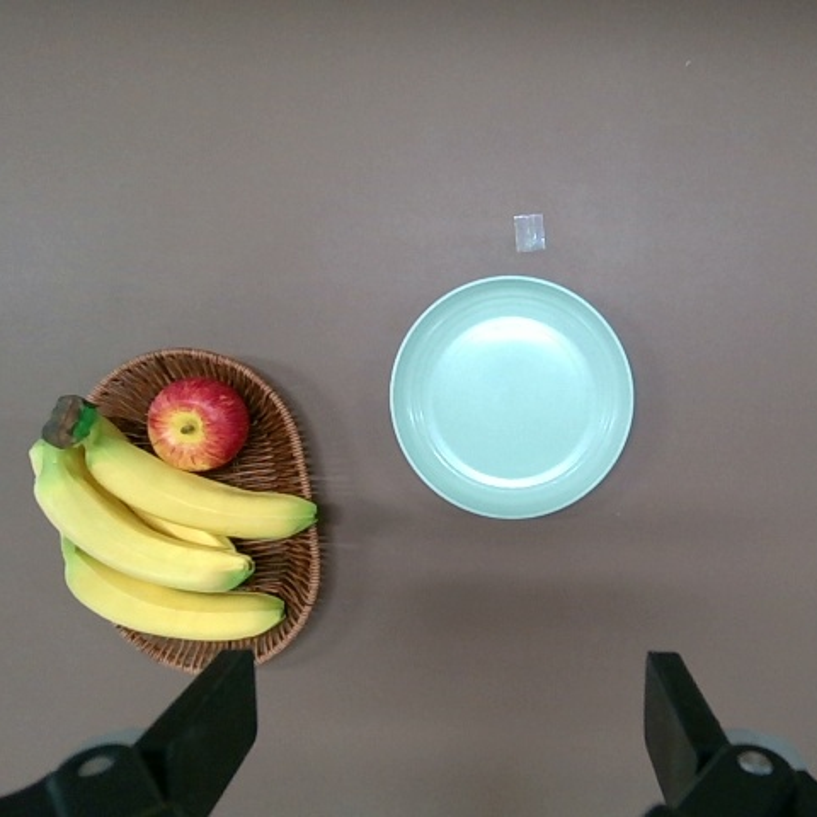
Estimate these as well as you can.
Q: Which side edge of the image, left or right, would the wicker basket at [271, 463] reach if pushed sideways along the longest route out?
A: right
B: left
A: A
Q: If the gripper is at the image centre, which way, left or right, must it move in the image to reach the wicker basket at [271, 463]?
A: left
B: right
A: A
